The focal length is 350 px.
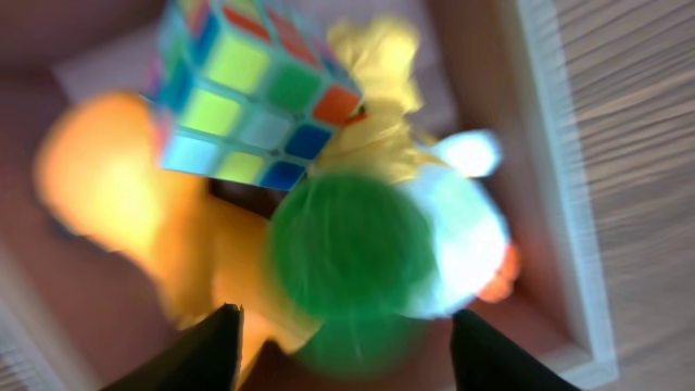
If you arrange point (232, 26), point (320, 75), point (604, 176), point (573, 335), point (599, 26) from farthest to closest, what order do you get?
1. point (604, 176)
2. point (599, 26)
3. point (573, 335)
4. point (320, 75)
5. point (232, 26)

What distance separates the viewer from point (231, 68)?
0.344 ft

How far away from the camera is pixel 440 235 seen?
136 millimetres

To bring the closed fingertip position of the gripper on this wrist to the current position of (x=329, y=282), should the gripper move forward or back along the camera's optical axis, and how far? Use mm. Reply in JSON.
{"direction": "forward", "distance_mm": 24}

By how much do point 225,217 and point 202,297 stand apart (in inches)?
1.41

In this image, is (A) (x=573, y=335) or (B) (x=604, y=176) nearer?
(A) (x=573, y=335)

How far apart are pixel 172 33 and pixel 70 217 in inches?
3.40

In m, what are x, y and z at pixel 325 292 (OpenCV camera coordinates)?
(-0.008, 0.032, 0.119)

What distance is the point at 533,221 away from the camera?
147mm

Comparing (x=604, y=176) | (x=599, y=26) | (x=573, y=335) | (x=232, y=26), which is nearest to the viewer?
(x=232, y=26)

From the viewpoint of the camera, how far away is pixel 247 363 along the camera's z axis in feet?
0.55

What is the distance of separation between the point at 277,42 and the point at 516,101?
8.6cm

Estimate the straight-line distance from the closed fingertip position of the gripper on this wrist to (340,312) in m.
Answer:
0.02

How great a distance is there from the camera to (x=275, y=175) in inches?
5.72

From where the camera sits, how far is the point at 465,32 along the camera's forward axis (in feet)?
0.49

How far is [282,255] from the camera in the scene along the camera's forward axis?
0.13 m

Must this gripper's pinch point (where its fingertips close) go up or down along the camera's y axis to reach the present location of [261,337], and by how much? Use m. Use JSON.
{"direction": "down", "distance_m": 0.031}

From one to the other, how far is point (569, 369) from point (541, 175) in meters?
0.08

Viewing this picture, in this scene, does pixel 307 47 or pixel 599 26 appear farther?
pixel 599 26

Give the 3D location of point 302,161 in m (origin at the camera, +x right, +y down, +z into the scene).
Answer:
(-0.019, -0.015, 0.145)

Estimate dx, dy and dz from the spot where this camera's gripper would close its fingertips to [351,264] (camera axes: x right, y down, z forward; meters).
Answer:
(0.002, -0.011, 0.025)

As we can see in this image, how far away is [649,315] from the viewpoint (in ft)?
0.77

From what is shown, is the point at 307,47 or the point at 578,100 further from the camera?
the point at 578,100

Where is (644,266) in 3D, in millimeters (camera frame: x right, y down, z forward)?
(189, 45, 224)

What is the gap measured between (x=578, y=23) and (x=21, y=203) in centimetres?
26.6

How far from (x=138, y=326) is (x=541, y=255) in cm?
18.4

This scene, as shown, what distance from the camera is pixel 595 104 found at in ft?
0.64
